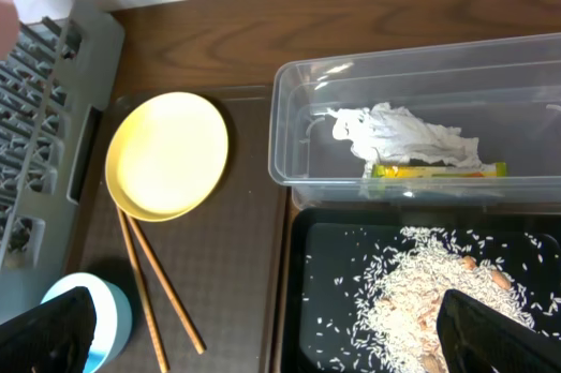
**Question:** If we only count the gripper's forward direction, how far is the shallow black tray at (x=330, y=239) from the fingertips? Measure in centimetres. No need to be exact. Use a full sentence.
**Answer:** The forward offset of the shallow black tray from the gripper's fingertips along the gripper's pointing direction is 26 cm.

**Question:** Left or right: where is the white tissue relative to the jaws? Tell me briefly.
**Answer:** The white tissue is positioned to the gripper's right.

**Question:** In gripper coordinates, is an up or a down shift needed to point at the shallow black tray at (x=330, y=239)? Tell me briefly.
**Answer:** It's down.

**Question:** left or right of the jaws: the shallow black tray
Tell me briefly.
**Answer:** The shallow black tray lies to the gripper's right.

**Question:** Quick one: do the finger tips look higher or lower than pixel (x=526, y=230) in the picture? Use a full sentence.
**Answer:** The finger tips are lower in the picture.

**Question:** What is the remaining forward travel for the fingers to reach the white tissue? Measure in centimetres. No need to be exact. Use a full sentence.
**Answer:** In the gripper's forward direction, the gap from the tips to the white tissue measures 30 cm.

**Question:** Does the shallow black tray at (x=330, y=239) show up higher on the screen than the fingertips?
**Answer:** Yes.

